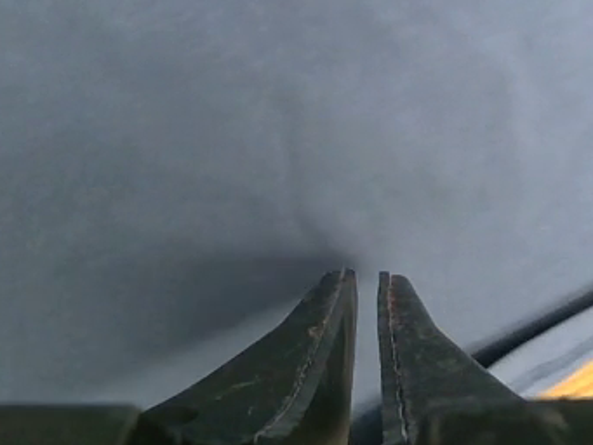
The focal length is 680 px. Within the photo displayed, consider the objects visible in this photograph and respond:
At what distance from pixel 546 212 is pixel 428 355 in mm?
93

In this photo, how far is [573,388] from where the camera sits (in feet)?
0.73

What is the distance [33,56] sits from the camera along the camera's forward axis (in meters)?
0.11

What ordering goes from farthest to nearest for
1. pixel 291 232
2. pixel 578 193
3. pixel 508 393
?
pixel 578 193
pixel 291 232
pixel 508 393

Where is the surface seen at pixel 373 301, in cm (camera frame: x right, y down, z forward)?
(1.9, 1.9, 16.3)

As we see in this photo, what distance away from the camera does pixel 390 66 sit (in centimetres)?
13.2

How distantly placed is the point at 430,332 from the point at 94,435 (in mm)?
75

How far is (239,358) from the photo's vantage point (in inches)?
3.86

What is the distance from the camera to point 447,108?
5.63 inches

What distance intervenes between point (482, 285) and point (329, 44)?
8.4cm

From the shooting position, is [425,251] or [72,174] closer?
[72,174]

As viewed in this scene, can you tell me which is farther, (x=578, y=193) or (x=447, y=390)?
(x=578, y=193)

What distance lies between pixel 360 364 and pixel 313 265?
3.6 centimetres

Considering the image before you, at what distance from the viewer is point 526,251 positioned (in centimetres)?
17.7

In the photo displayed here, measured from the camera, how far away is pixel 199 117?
12.3cm

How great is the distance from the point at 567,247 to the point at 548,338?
0.103 ft

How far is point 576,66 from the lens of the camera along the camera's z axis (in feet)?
0.50

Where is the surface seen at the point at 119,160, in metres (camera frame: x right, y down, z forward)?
(-0.030, -0.011, 0.121)

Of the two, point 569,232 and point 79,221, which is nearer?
point 79,221

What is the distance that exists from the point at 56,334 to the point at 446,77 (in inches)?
3.59

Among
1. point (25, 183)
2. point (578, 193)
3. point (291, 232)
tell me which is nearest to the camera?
point (25, 183)

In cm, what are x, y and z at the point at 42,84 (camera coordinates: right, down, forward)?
(-3.9, -2.1, 11.1)

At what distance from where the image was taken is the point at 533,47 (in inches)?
5.68
